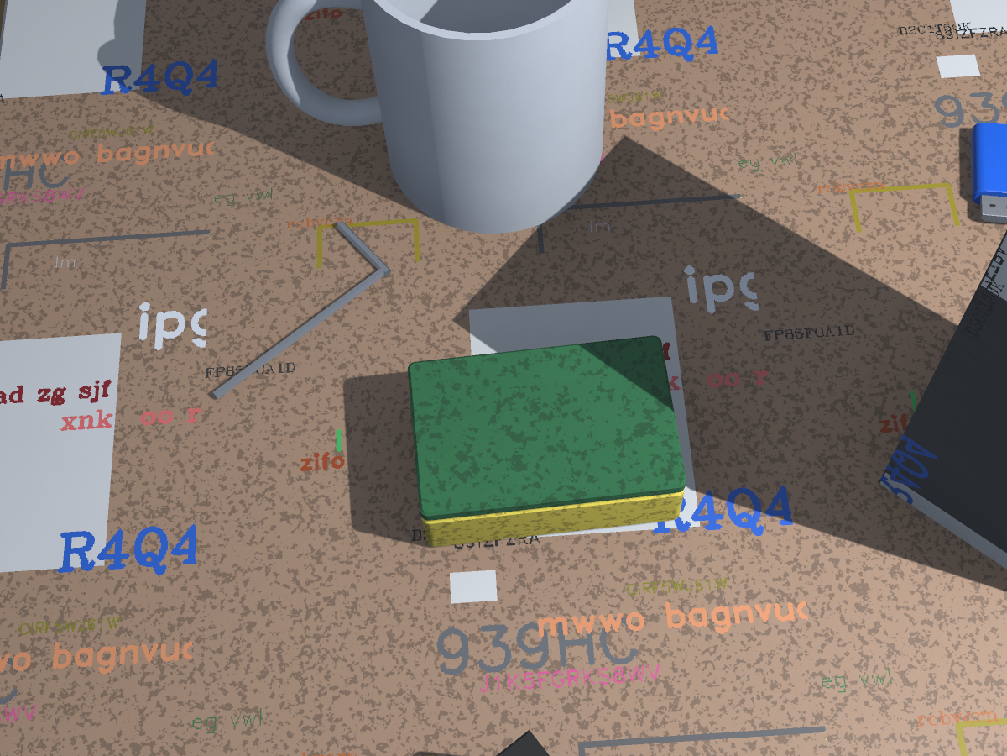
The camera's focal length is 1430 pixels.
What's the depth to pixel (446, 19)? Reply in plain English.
It's 55 centimetres away.

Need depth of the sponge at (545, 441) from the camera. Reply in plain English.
It's 47 centimetres away.

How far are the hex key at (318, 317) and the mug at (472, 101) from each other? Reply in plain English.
approx 11 centimetres

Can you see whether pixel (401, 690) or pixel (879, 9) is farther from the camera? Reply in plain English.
My answer is pixel (879, 9).

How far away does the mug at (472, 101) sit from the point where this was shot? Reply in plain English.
The mug at (472, 101) sits about 48 centimetres away.

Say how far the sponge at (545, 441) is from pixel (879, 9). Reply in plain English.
They're about 25 centimetres apart.

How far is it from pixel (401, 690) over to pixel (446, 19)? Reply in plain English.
26 centimetres

